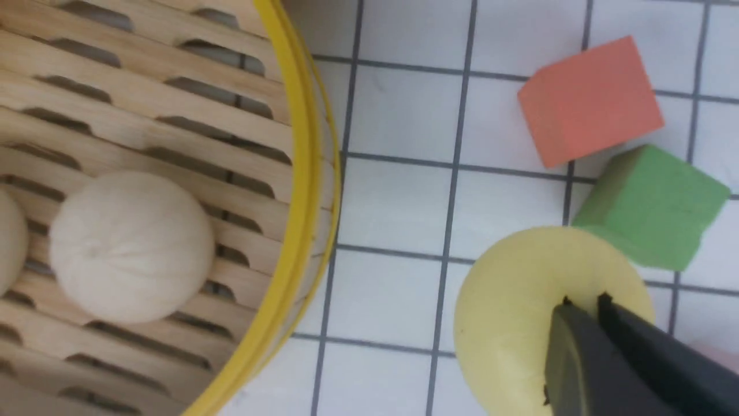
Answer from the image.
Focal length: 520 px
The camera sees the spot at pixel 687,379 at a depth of 7.7 centimeters.
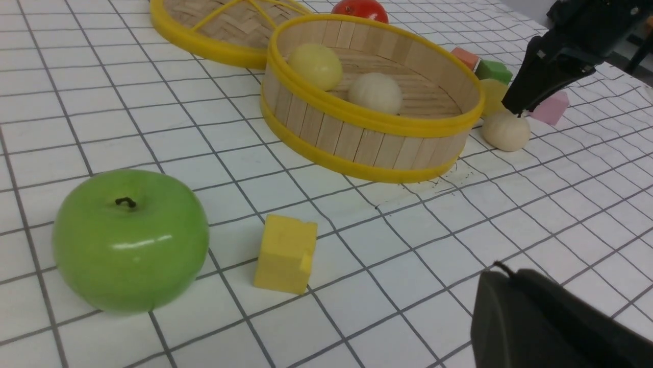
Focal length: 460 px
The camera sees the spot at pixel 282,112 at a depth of 41.6 centimeters.
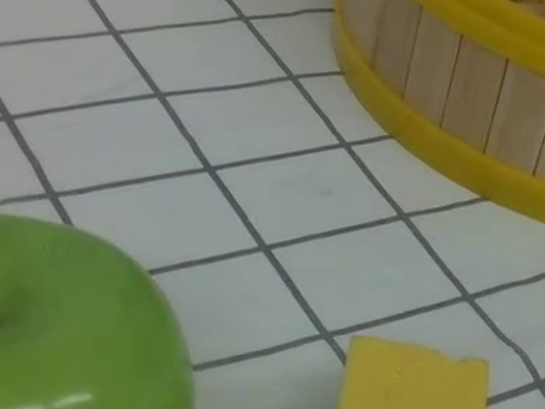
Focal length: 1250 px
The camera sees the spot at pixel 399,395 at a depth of 28.9 centimeters.
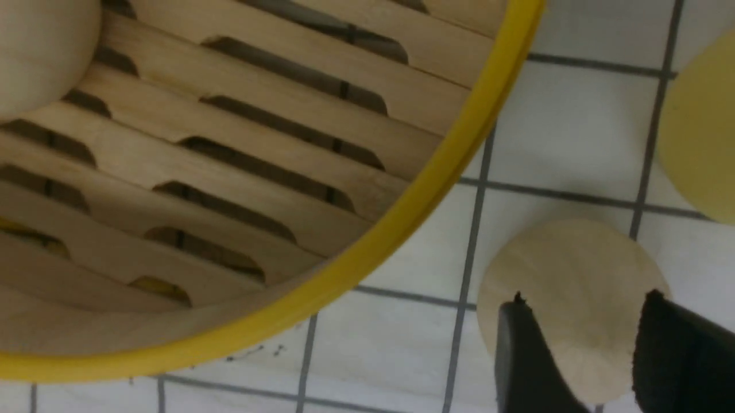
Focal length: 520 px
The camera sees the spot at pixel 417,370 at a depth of 17.5 centimeters.
